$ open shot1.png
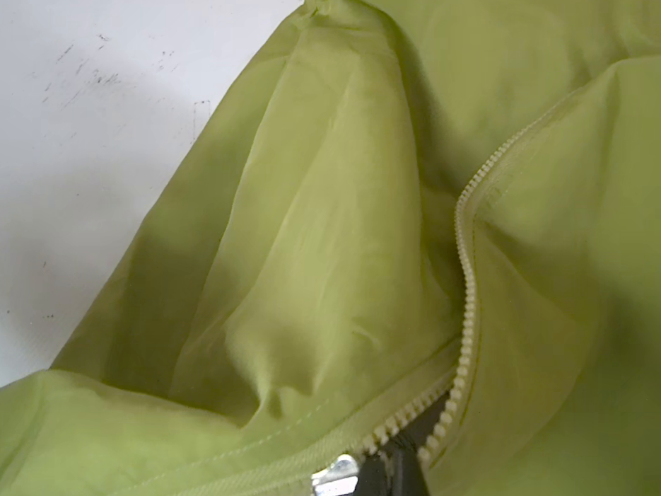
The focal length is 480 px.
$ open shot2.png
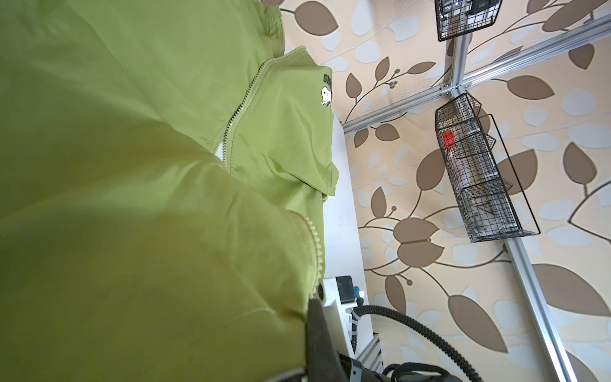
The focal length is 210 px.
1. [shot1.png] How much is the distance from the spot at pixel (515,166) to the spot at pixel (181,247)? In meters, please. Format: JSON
{"result_m": 0.202}
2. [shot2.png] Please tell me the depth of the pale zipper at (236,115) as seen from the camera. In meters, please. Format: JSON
{"result_m": 0.285}
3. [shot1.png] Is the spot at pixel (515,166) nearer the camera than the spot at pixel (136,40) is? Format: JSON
{"result": true}
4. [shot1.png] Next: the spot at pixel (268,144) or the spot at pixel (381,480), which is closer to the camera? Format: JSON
{"result": "spot at pixel (381,480)"}
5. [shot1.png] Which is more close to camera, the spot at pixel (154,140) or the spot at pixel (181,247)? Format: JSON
{"result": "spot at pixel (181,247)"}
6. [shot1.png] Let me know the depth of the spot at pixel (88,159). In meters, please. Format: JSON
{"result_m": 0.358}
